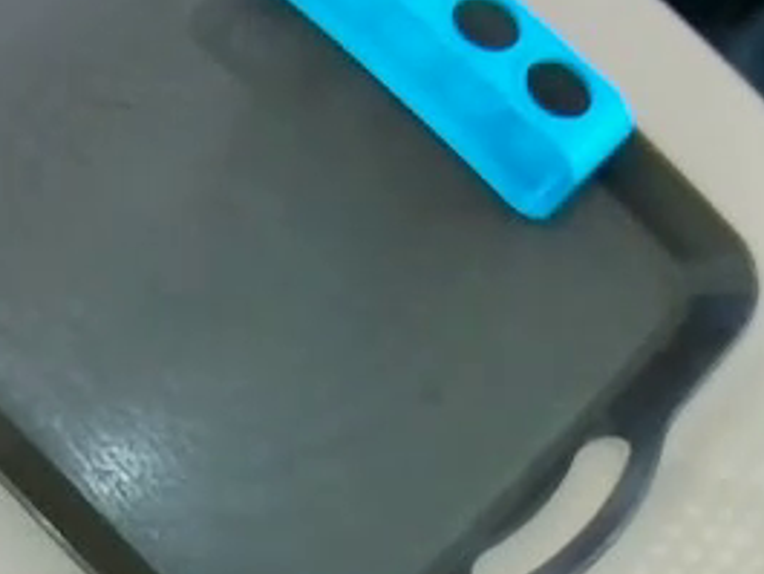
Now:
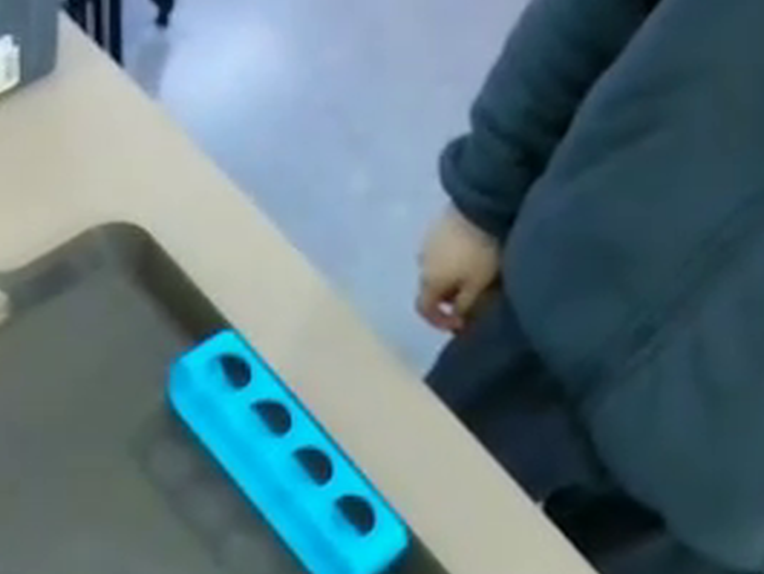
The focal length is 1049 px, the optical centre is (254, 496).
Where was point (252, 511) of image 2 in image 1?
[391, 106]
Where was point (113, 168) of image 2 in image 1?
out of view
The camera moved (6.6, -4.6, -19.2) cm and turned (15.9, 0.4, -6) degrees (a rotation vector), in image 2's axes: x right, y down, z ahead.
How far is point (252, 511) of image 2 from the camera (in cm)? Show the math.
Same point in image 1: (391, 106)
Lens distortion: too large to triangulate
Depth by eye ≈ 64.1 cm
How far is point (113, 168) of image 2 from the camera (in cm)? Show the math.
Same point in image 1: out of view, so can't triangulate
Depth by eye ≈ 73.9 cm
